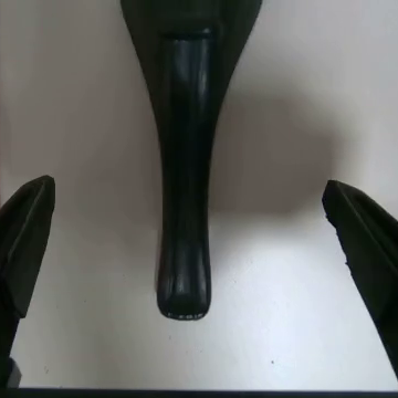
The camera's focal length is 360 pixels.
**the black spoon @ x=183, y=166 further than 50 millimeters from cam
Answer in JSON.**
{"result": true}

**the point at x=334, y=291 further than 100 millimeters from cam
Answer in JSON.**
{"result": true}

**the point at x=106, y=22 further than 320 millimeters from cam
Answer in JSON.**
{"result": false}

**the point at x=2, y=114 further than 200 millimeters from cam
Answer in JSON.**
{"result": false}

